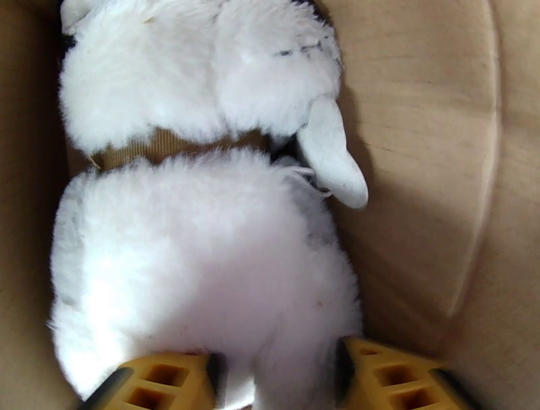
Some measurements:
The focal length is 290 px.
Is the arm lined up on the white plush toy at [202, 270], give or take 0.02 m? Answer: no
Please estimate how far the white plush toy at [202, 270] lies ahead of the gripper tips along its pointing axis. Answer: 0.6 cm
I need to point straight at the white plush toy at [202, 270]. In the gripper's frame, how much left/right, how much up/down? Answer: left: 2.5 cm and up: 3.0 cm
